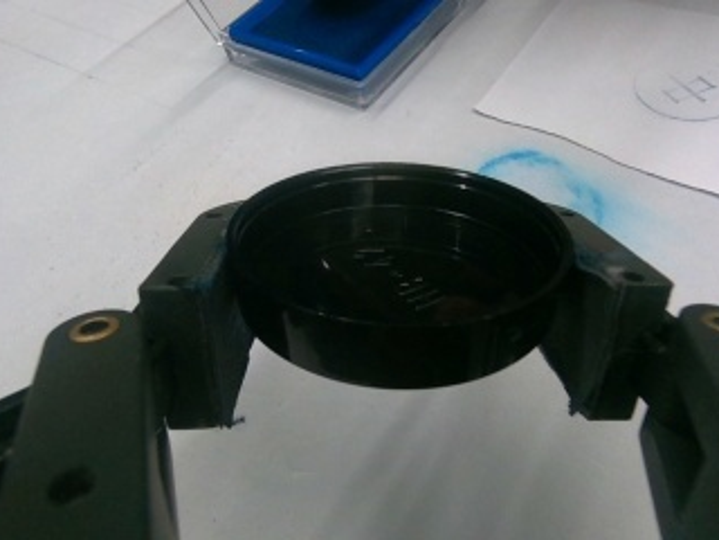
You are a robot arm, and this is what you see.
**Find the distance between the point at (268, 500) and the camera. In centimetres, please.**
The camera is 13.3 centimetres from the point at (268, 500).

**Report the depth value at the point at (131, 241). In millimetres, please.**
193 millimetres or so.

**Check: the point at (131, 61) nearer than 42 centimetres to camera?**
yes

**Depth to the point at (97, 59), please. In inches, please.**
The camera is 10.8 inches from the point at (97, 59).

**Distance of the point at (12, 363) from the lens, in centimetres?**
Maybe 17.0 centimetres.

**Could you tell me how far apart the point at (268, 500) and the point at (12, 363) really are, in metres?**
Best guess: 0.107 metres.

